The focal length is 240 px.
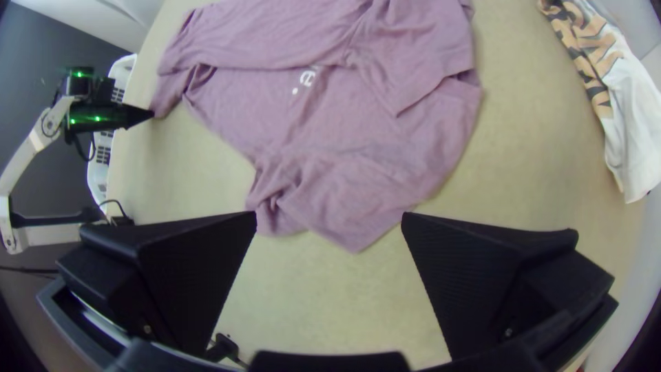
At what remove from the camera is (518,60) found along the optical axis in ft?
0.62

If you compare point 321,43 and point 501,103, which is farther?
point 321,43

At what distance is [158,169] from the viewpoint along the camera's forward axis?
0.36 metres

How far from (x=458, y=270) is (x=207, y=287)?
83 millimetres

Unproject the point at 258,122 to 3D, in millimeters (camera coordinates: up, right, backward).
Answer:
(44, -92, -288)

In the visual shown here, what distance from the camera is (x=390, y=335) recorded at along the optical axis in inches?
8.03

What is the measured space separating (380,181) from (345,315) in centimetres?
15.9

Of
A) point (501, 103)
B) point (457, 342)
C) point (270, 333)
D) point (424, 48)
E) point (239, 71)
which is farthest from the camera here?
point (239, 71)

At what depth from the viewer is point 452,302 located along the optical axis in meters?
0.06

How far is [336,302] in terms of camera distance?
9.05 inches

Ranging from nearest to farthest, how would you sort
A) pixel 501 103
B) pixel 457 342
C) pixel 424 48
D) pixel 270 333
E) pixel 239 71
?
pixel 457 342, pixel 501 103, pixel 424 48, pixel 270 333, pixel 239 71

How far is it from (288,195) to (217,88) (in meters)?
0.21

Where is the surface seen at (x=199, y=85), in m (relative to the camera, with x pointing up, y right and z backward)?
(0.124, -0.224, -0.345)

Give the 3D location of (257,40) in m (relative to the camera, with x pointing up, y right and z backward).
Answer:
(0.175, -0.109, -0.309)

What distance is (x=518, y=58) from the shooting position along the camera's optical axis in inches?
7.46

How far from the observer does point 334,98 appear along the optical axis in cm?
25.6

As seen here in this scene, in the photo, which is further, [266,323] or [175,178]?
[175,178]

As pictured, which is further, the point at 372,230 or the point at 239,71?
the point at 239,71

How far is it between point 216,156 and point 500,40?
1.310 feet

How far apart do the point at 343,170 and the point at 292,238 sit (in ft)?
0.32

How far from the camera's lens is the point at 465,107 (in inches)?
8.03

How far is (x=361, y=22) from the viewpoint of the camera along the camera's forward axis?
0.25 metres

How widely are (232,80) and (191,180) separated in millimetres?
165
